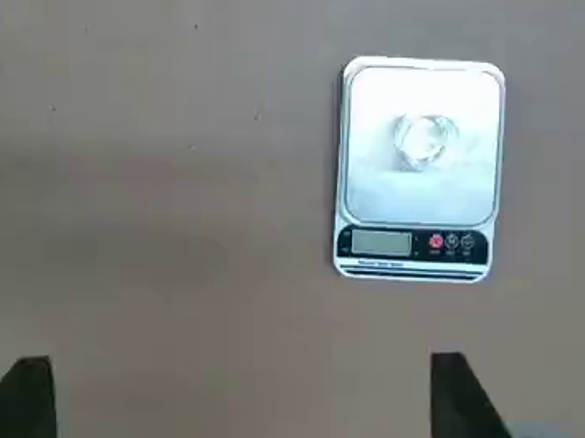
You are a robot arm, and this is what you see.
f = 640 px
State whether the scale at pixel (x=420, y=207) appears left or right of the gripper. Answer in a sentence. In the photo, the scale is found to the right of the gripper.
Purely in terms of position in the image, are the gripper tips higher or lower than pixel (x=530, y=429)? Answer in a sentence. In the image, the gripper tips appear higher than pixel (x=530, y=429).
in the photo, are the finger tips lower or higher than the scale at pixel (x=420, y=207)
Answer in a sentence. The finger tips are lower in the photo.
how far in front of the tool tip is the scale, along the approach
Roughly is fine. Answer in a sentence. Along where the gripper points, the separation between its tips and the scale is 0.41 m.
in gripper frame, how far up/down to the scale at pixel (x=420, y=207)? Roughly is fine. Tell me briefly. You'd move 0.06 m down.
